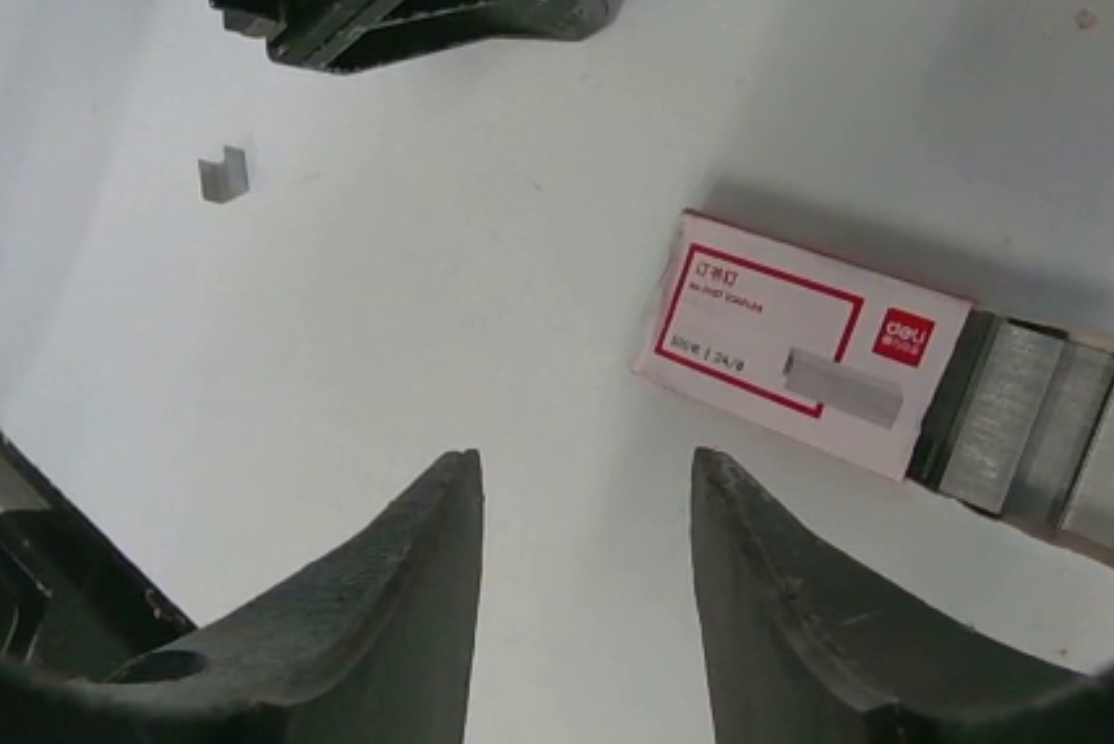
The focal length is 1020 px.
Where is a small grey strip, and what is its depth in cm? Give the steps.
Location: (841, 385)
Edge pixels: (782, 366), (899, 410)
Apparent span = √((899 − 782)² + (410 − 366)²) = 125 px
Real span ≈ 2.5 cm
Distance = focal length × real span ÷ apparent span = 1020 × 2.5 ÷ 125 = 20.4 cm
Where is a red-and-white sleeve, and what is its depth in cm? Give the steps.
Location: (776, 332)
Edge pixels: (662, 302), (935, 391)
Apparent span = √((935 − 662)² + (391 − 302)²) = 287 px
Real span ≈ 6.2 cm
Distance = focal length × real span ÷ apparent span = 1020 × 6.2 ÷ 287 = 22.0 cm
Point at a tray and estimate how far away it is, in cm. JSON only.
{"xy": [1102, 445], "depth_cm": 18.5}
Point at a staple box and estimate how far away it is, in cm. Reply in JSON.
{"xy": [971, 411], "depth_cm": 19.5}
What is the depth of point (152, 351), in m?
0.33
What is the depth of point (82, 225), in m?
0.36
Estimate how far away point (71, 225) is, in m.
0.36
